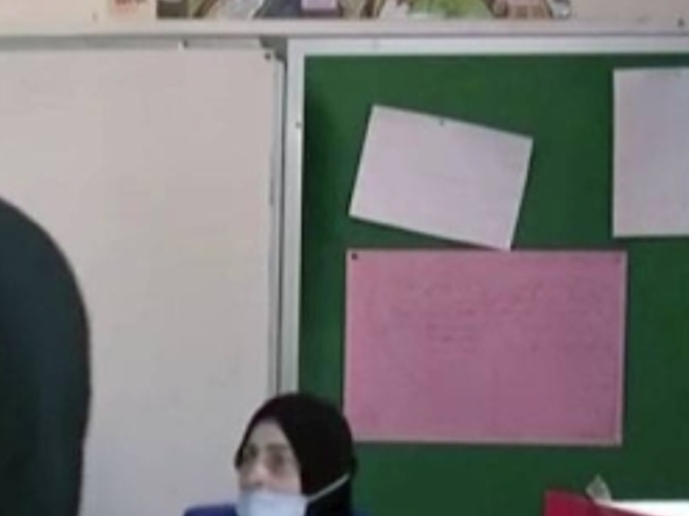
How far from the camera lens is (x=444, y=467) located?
3265 millimetres

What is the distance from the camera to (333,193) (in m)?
3.26

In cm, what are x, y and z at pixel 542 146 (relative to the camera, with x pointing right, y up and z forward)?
(38, 22, 324)

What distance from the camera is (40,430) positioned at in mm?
1669

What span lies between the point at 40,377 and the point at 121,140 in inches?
64.3

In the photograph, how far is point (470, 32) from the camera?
10.6 ft

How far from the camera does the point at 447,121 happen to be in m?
3.25

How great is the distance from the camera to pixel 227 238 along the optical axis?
324cm

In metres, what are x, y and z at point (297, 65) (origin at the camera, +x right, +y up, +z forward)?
(-0.09, 0.37, 3.24)

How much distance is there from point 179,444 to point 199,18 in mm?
842

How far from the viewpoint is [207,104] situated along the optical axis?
10.6 feet

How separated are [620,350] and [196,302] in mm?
824

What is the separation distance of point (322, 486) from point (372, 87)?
875mm

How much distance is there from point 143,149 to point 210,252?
0.24 meters

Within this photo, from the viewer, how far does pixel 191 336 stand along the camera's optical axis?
3.25 meters

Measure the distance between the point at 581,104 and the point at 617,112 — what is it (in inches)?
2.8

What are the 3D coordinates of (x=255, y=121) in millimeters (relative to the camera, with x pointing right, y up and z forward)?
(-174, 266, 3241)

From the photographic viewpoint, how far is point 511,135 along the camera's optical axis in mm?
3245
